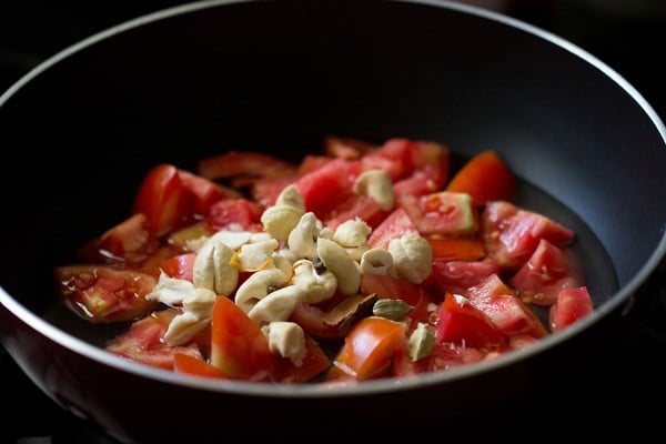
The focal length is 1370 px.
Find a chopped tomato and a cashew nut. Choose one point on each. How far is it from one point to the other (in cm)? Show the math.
Chopped tomato: pixel (104, 292), depth ≈ 51.7 cm
Cashew nut: pixel (340, 265), depth ≈ 48.8 cm
Offset in the image plane ≈ 8.9 cm
Depth offset = 51.7 - 48.8 = 2.9 cm
Distance = √(offset in the image plane² + depth offset²) = √(8.9² + 2.9²) = 9.4 cm
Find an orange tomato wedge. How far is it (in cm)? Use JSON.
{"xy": [239, 344], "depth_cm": 46.5}
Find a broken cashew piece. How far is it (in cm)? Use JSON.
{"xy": [375, 188], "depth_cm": 55.0}
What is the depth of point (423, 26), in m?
0.586
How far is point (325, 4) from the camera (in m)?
0.588
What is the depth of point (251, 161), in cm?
58.8
